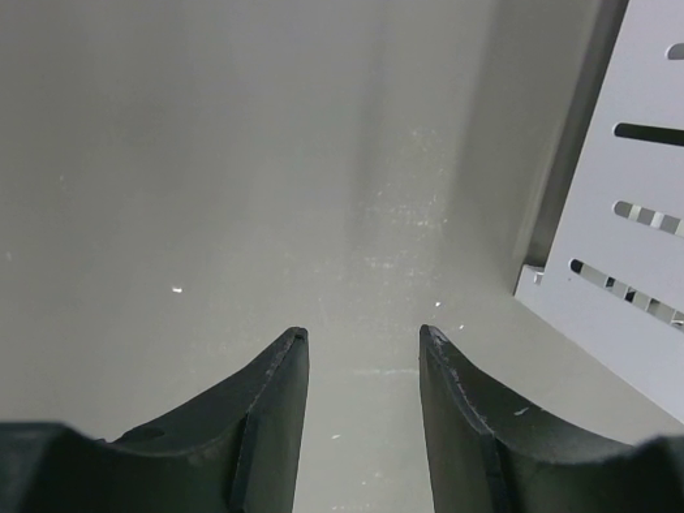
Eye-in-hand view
For the point at 284,486 versus the point at 241,93, closer to the camera is the point at 284,486.
The camera depth at the point at 332,478 is eleven inches.
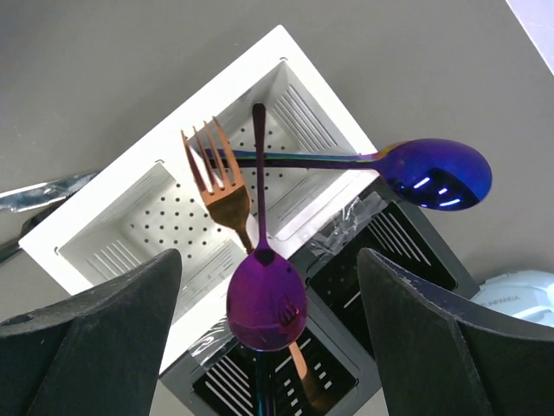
For the point at 137,315 versus the point at 224,380, closer to the camera is the point at 137,315.
The camera depth at the point at 193,358 is eight inches.
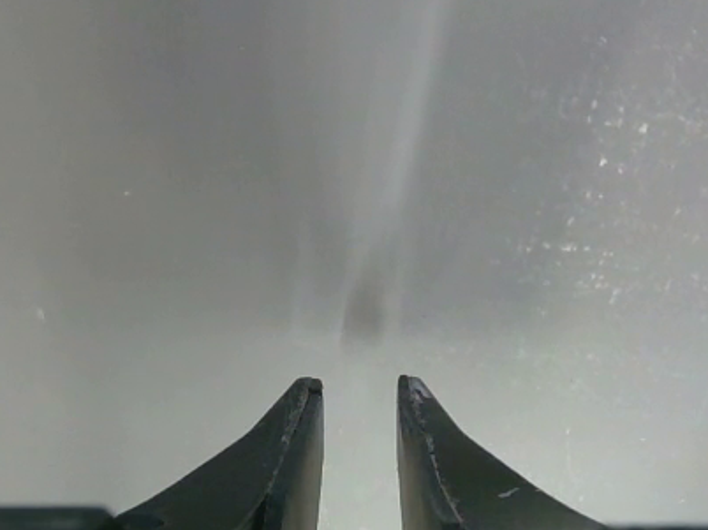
For the point at 16,192 versus the point at 638,416, closer to the camera is the point at 16,192.
The camera depth at the point at 455,286 is six inches.
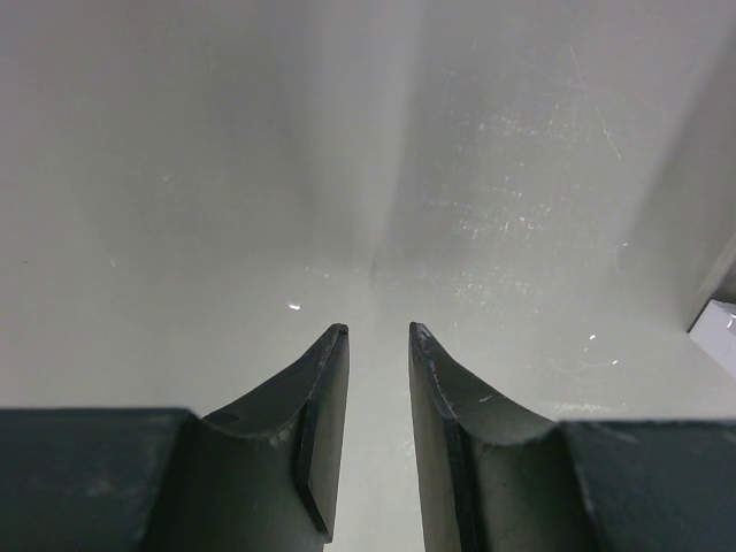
For the point at 81,154 versus the point at 442,363, closer to the camera is the point at 442,363.
The camera depth at the point at 304,79 is five inches.
